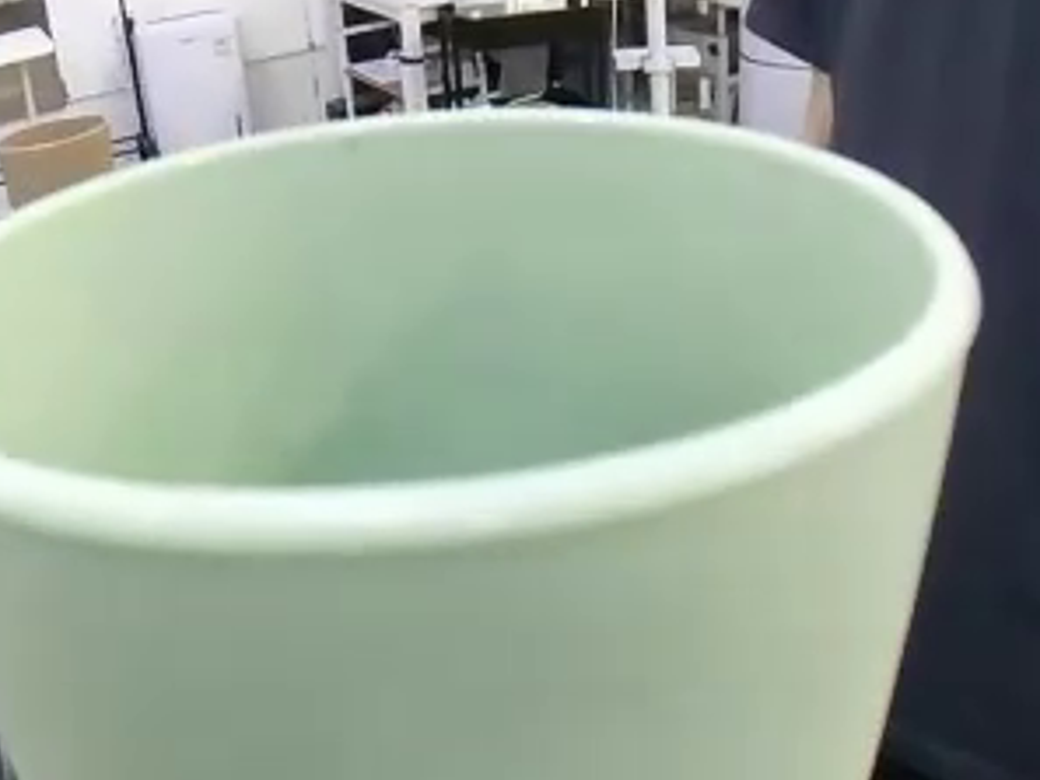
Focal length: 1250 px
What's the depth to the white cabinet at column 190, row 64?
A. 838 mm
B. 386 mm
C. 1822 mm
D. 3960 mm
D
